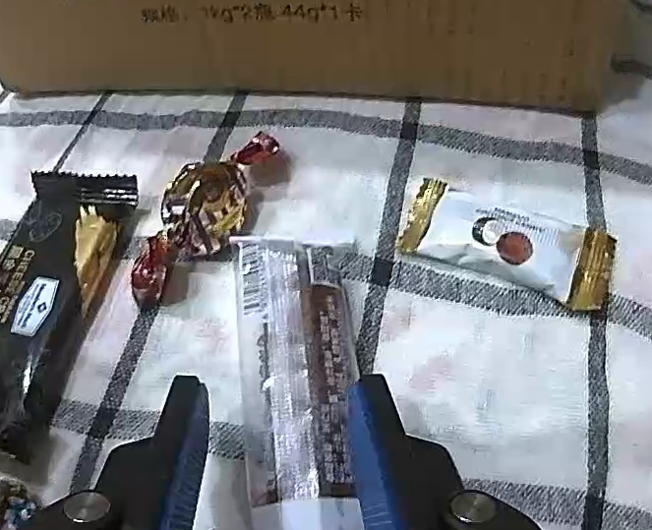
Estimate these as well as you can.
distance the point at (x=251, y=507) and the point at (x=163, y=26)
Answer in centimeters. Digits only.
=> 15
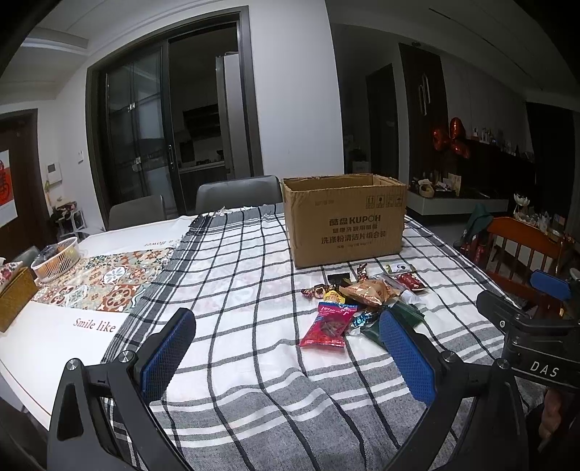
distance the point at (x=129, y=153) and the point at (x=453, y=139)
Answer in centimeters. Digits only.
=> 348
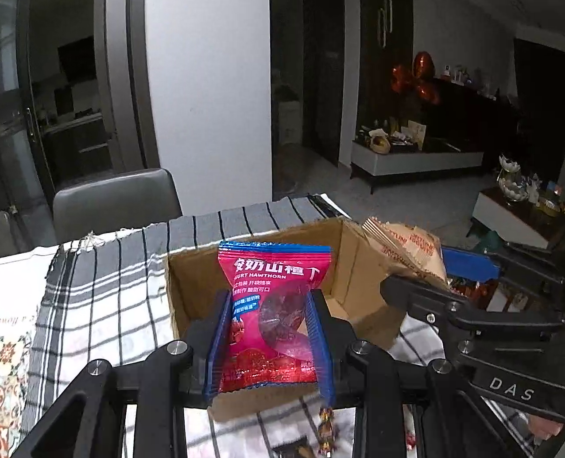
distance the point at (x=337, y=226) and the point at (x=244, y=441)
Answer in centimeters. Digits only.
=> 29
